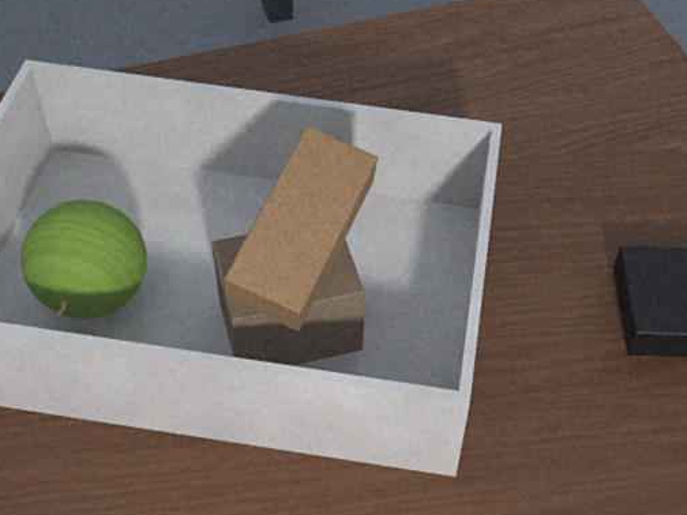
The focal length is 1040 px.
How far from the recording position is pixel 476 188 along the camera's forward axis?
669 mm

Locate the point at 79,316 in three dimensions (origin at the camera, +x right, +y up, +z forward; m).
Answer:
(-0.149, -0.033, 0.601)

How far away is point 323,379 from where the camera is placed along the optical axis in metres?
0.51

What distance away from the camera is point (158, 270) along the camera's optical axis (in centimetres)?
64.8

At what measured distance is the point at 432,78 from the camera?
770 millimetres

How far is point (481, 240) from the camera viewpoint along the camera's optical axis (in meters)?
0.57

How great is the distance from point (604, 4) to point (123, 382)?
50.8cm

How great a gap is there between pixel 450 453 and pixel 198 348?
163 mm

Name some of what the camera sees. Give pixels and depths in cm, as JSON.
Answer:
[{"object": "box", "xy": [680, 303], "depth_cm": 60.8}]

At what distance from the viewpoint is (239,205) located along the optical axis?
2.240 feet

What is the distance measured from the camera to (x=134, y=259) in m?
0.59

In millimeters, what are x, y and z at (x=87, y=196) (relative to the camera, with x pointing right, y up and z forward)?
(-166, 39, 686)

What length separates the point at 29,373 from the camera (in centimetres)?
55.7
